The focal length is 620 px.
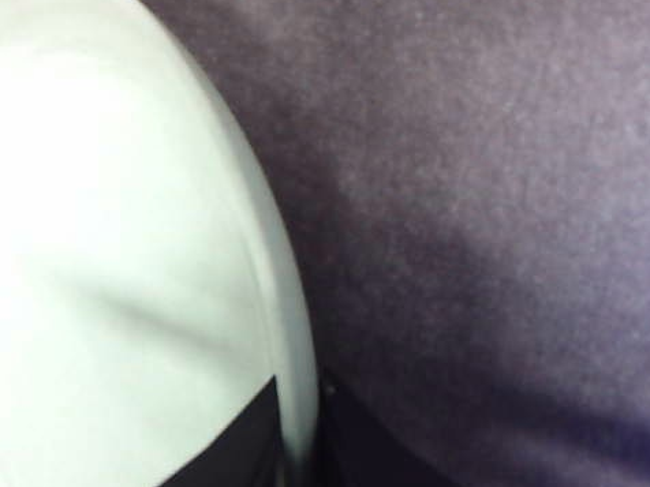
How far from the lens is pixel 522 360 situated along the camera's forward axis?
126mm

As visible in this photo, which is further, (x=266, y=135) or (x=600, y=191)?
(x=266, y=135)

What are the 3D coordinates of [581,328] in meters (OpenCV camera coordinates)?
(0.049, 0.016, 0.120)

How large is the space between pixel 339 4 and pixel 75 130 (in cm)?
8.3

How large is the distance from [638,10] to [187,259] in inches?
4.33

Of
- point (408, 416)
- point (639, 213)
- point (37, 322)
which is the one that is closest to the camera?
point (639, 213)

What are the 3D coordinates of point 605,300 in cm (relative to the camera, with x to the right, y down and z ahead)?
(5.2, 1.1, 11.8)

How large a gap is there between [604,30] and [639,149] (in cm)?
2.2

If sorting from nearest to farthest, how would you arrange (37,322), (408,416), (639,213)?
(639,213), (408,416), (37,322)

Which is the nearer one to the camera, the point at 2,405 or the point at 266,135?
the point at 266,135

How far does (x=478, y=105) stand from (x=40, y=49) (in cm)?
11.9

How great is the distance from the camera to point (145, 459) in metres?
0.18

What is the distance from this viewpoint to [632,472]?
0.387 ft

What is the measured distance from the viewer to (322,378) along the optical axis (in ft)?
0.41

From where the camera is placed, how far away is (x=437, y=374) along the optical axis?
0.443ft

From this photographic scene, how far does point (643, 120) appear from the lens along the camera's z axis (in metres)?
0.11

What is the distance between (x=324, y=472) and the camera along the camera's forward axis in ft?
0.34

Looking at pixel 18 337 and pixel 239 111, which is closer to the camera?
pixel 239 111

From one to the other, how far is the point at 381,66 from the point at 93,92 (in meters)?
0.08

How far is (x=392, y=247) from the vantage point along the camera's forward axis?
13.7cm

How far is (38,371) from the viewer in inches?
7.91

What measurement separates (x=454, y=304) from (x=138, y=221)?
0.09 metres

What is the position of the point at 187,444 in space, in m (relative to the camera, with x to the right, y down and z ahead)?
(-0.038, 0.055, 0.168)
